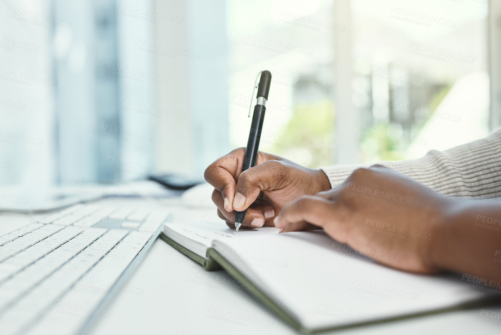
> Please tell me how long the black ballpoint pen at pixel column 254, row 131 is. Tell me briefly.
Roughly 14.0 cm.
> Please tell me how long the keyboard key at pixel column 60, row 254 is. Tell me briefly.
Roughly 1.5 cm.
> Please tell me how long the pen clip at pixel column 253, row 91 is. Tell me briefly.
Roughly 4.4 cm.
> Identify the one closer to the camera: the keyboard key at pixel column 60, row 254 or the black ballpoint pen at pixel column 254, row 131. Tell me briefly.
The keyboard key, it seems.
